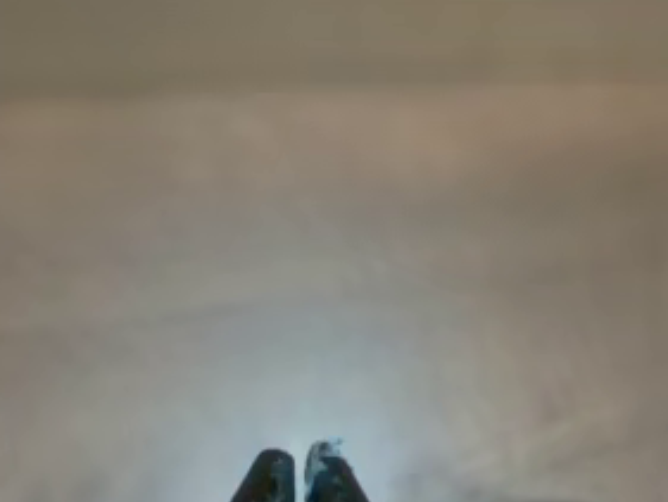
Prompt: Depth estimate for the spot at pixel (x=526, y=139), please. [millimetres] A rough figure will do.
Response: Roughly 567 mm.

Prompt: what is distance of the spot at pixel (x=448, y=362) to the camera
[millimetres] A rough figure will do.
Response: Maybe 470 mm.

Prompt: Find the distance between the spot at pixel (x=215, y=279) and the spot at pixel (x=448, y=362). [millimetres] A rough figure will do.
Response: 149 mm

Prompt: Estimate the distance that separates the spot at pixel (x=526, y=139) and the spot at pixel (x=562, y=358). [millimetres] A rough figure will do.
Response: Looks like 168 mm.

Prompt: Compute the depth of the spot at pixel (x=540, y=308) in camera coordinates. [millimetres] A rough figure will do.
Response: The camera is 501 mm from the spot at pixel (x=540, y=308).

